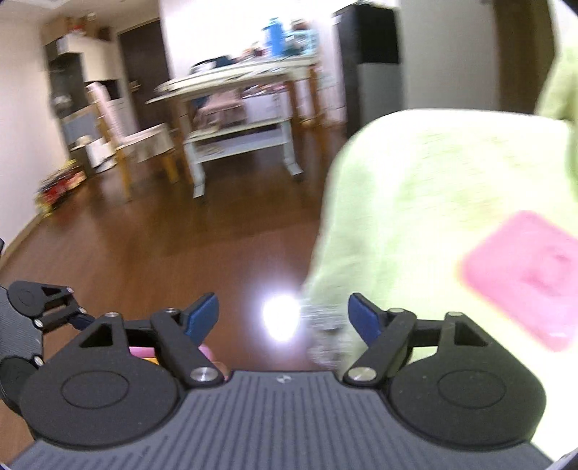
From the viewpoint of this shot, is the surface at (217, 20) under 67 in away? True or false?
false
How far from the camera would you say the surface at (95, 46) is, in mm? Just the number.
2512
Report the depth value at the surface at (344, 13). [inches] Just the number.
44.7
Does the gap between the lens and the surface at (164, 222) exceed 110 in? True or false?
false
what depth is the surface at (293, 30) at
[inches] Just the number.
90.7
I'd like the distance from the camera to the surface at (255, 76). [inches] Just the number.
48.1
